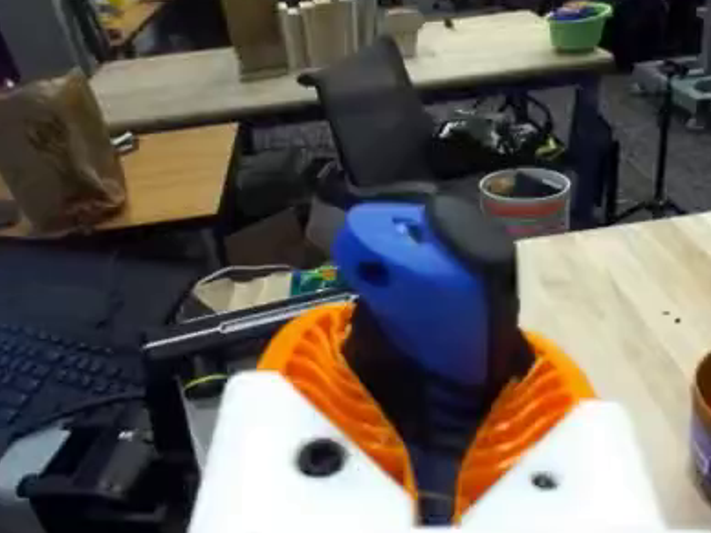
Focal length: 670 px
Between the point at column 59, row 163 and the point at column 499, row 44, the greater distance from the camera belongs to the point at column 499, row 44.
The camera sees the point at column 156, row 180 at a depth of 5.5 feet.
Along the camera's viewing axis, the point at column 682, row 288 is 2.6 feet out.
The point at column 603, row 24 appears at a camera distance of 7.5 feet.
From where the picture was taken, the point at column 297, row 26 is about 8.5 feet away.
